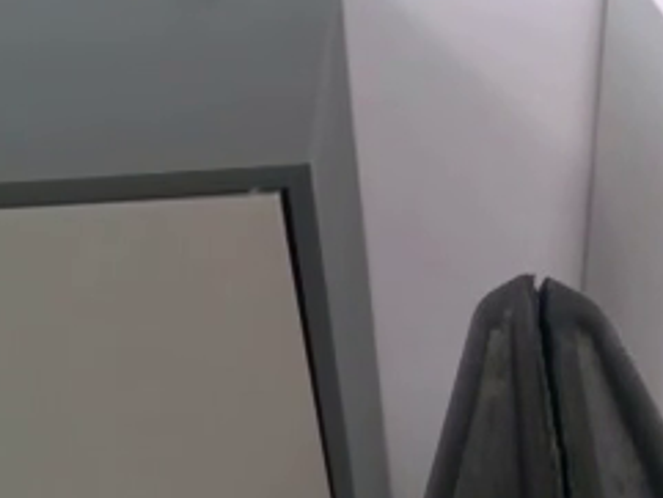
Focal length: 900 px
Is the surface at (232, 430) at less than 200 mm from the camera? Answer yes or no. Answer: no
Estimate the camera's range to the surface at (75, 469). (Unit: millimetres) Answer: ~423 mm
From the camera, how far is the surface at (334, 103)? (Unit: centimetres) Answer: ~45.7 cm
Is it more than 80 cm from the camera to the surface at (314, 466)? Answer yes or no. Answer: no
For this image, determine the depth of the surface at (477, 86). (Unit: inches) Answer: ~23.4 in
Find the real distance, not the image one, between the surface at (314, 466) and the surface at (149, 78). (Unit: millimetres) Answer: ~189 mm
